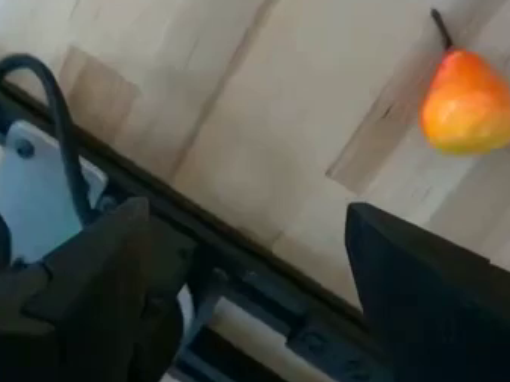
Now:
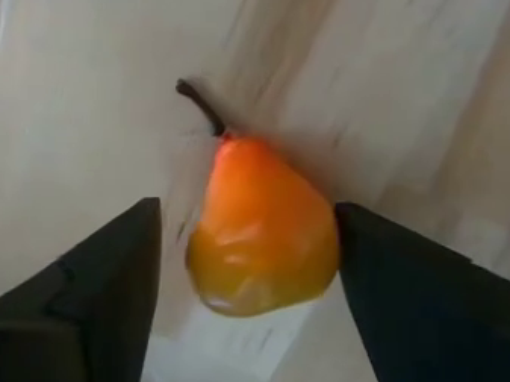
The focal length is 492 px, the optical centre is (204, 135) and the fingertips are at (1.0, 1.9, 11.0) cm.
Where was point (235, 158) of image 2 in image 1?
[462, 60]
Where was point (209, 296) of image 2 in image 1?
[438, 136]
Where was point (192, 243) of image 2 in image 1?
[423, 109]
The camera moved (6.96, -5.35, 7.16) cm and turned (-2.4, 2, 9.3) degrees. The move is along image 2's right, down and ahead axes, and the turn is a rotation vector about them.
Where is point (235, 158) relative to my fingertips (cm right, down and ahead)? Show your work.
Match in image 1: (462, 60)
Lens distortion: small
Corrected for the turn = (462, 60) rotated by (2.4, -2, -9.3) degrees = (426, 1)
Shift in x = 426 - 235 = 191 px
Pixels from centre = 426 - 204 = 222 px
Depth = (focal length * move right - pixels from centre * move ahead) / shift = (492 * 6.96 - 222 * 7.16) / 191 = (3424.32 - 1589.52) / 191 = 1834.8 / 191 = 9.6 cm
Right of the camera = (x - centre x) * depth / focal length = (235 - 204) * 9.6 / 492 = 0.6 cm
Down from the camera = (y - centre y) * depth / focal length = (158 - 135) * 9.6 / 492 = 0.4 cm
From the fingertips = (right, down, depth) - fingertips = (0.6, 0.4, 9.6) - (1.0, 1.9, 11.0) = (-0.4, -1.5, -1.4) cm
Between the fingers? no
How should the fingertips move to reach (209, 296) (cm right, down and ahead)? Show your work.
Match in image 1: (438, 136)
Lens distortion: small
Corrected for the turn = (438, 136) rotated by (2.4, -2, -9.3) degrees = (413, 80)
Shift in y = 80 - 296 = -216 px
Pixels from centre = 80 - 135 = -55 px
Depth = (focal length * move down - pixels from centre * move ahead) / shift = (492 * (-5.35) - (-55) * 7.16) / (-216) = (-2632.2 - (-393.8)) / (-216) = -2238.4 / (-216) = 10.4 cm
Right of the camera = (x - centre x) * depth / focal length = (209 - 204) * 10.4 / 492 = 0.1 cm
Down from the camera = (y - centre y) * depth / focal length = (296 - 135) * 10.4 / 492 = 3.4 cm
From the fingertips = (right, down, depth) - fingertips = (0.1, 3.4, 10.4) - (1.0, 1.9, 11.0) = (-0.9, 1.5, -0.6) cm
Between the fingers? maybe
